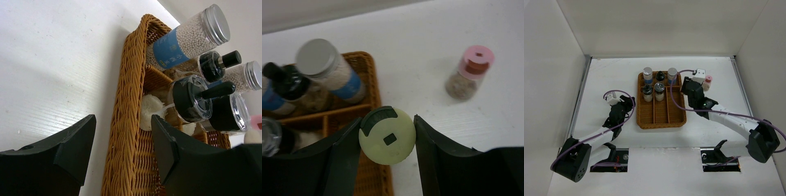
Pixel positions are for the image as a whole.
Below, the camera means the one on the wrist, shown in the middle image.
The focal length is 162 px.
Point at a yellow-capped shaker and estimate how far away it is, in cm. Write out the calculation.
Position in the image: (387, 135)
Edge pixels: (387, 106), (387, 164)
Apparent span = 164 - 106 = 58 px
True span: about 4.5 cm
Depth = focal length * true span / apparent span = 162 * 4.5 / 58 = 12.6 cm
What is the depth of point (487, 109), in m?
0.32
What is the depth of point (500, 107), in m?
0.32
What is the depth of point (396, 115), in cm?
12.5
